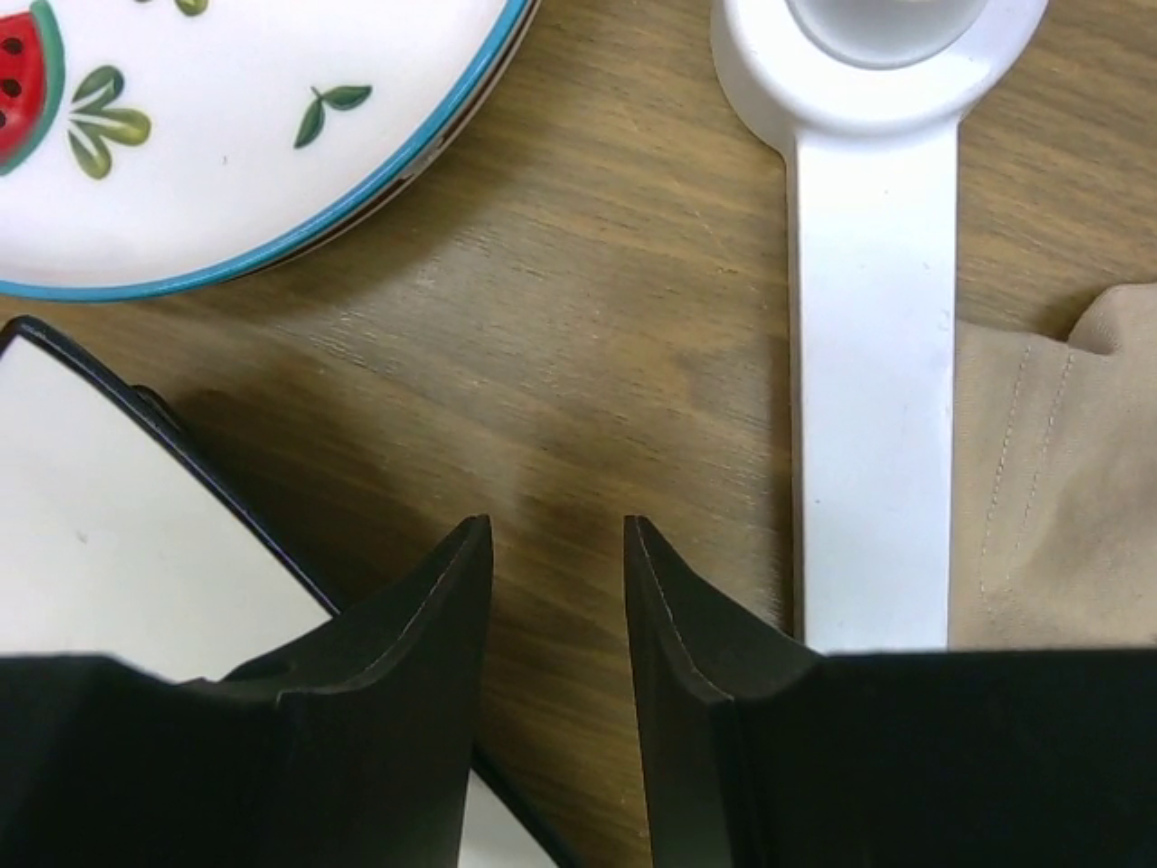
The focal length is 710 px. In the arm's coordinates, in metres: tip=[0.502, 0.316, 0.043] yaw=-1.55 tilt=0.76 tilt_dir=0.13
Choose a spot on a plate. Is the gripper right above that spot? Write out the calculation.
Plate: pixel (190, 143)
Going straight down, the gripper lands at: (566, 509)
Error right in the image ≈ -0.074 m
Error up in the image ≈ 0.081 m
Image right, in the arm's axes = (cos(yaw), sin(yaw)) = (cos(-1.55), sin(-1.55)) = (0.021, -1.000)
Image up, in the arm's axes = (-sin(yaw), cos(yaw)) = (1.000, 0.021)
Move = error right × image right + error up × image up = -0.074 × (0.021, -1.000) + 0.081 × (1.000, 0.021) = (0.079, 0.076) m
Goal = tip + move = (0.502, 0.316) + (0.079, 0.076) = (0.581, 0.392) m
Length of the move = √(0.079² + 0.076²) = 0.110 m
Lined up (within 0.02 m)? 0.110 ≥ 0.02, so no
